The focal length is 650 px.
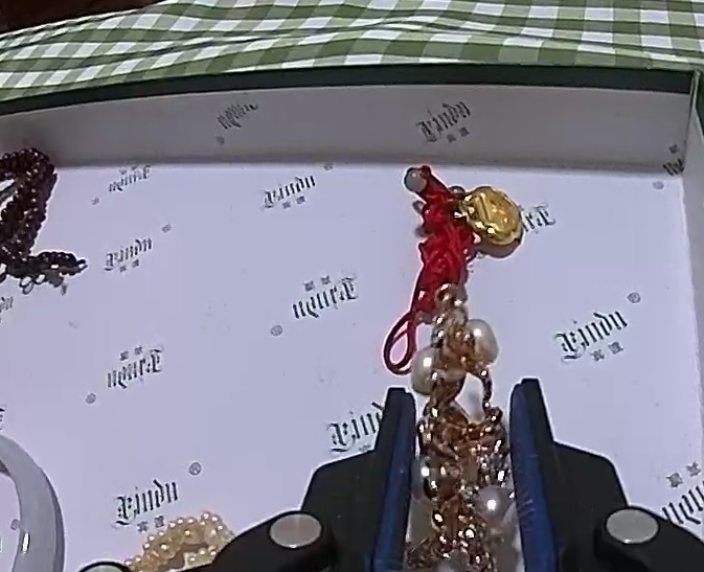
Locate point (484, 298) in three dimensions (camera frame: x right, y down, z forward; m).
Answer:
(0.035, 0.003, 0.166)

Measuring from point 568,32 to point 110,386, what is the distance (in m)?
0.25

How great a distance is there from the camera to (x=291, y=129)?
0.21 m

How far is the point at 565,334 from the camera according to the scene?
0.15 meters

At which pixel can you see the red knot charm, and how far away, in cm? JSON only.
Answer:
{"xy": [449, 232], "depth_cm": 17.2}

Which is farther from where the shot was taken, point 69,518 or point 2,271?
point 2,271

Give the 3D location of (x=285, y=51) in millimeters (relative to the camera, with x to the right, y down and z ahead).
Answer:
(-31, -98, 258)

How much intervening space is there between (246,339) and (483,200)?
7.7 centimetres

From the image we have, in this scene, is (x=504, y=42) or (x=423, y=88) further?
(x=504, y=42)

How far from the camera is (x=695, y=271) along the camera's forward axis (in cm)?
15.2

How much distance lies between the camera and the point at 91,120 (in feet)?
0.78

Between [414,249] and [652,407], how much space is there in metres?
0.08

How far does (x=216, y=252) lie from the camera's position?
201mm

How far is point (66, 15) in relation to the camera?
187.0cm

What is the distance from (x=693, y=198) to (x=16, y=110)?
0.867ft

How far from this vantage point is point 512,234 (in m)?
0.17

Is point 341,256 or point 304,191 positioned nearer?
point 341,256

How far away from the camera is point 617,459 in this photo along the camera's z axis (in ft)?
0.42
